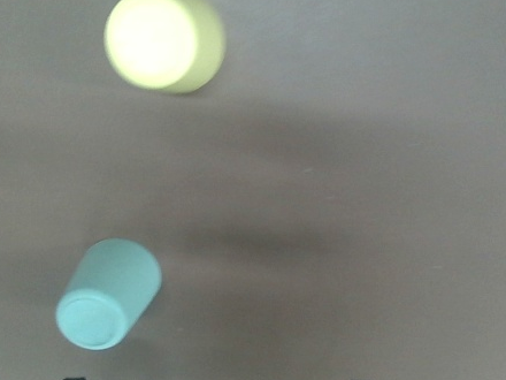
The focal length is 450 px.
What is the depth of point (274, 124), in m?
0.37
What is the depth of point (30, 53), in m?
0.35
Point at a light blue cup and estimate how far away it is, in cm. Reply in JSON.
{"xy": [115, 281], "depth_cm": 36.2}
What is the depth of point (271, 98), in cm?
36.3
